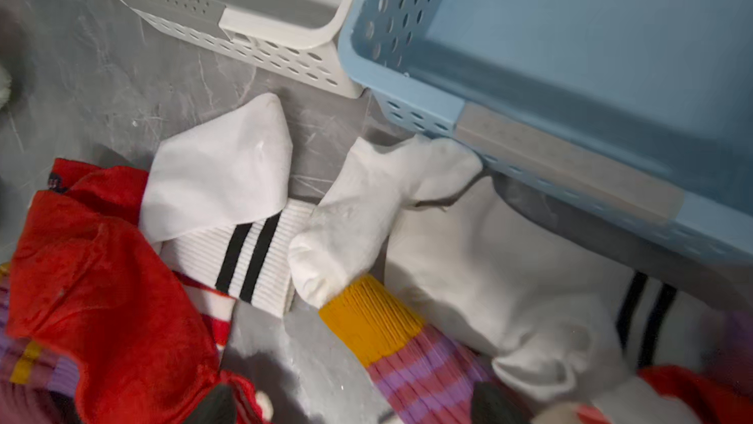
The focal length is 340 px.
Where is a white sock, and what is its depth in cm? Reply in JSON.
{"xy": [423, 169], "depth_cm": 19.7}
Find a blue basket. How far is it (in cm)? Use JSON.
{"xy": [596, 42], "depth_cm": 20.7}
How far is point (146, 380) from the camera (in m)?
0.204
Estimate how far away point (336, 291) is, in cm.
19.8
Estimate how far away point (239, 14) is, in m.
0.171
